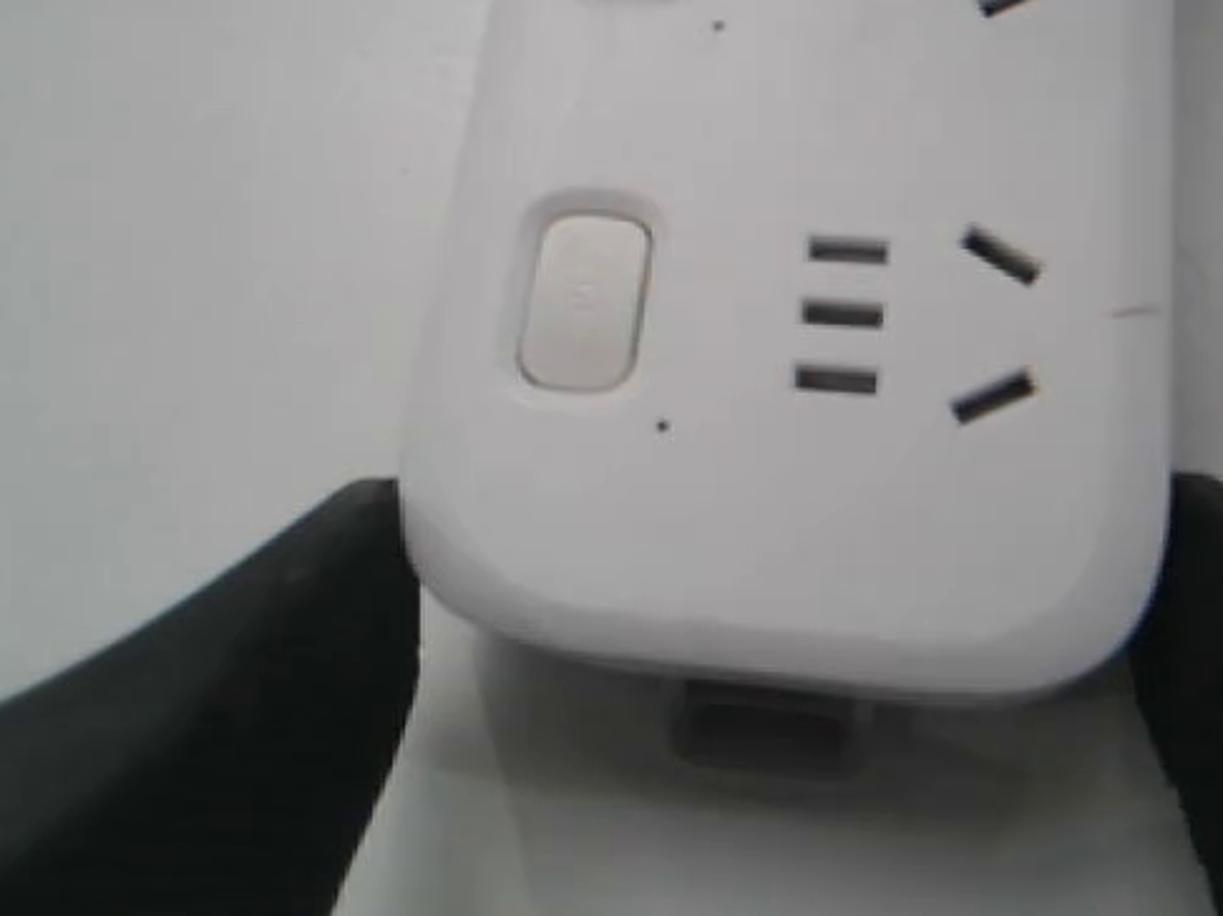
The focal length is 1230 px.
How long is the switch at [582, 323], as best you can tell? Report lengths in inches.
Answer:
I'd guess 0.7 inches.
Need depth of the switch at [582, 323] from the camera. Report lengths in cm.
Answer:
The switch at [582, 323] sits about 11.7 centimeters away.
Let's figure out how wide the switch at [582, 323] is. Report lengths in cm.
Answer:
1.1 centimeters wide.
